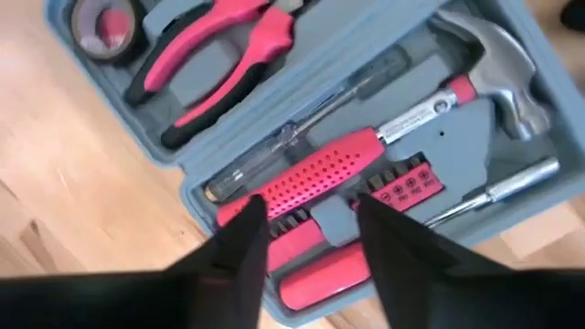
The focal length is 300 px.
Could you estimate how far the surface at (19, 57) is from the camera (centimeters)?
21.6 cm or so.
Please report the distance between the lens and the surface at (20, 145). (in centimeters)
Estimated at 23.4 cm.
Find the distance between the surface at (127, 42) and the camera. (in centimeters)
I'd estimate 18.1 cm.
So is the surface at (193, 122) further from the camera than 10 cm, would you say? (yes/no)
yes
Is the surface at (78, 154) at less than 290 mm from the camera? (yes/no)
yes
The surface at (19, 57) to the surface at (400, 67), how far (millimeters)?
They're about 267 mm apart.
